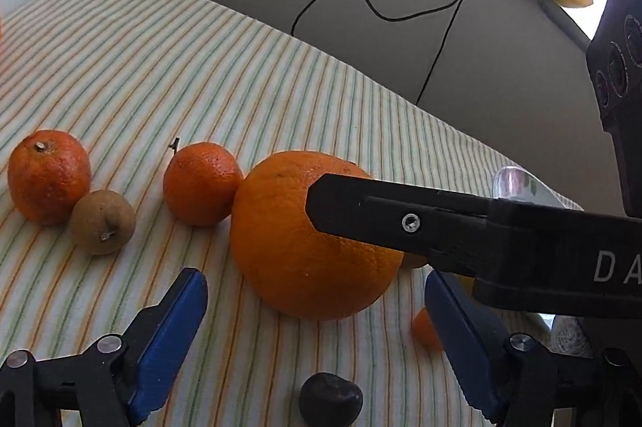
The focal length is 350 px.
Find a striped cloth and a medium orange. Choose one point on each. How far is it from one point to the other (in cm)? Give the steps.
Striped cloth: pixel (123, 61), depth ≈ 19.0 cm
Medium orange: pixel (313, 274), depth ≈ 11.8 cm
Difference across the image ≈ 16.4 cm
Depth difference = 19.0 − 11.8 = 7.2 cm
Total distance = √(difference across the image² + depth difference²) = √(16.4² + 7.2²) = 17.9 cm
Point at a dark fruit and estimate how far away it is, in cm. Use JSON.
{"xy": [329, 398], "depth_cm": 10.9}
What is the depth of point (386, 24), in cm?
45.7
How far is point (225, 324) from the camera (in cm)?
12.9
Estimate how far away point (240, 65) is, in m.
0.238
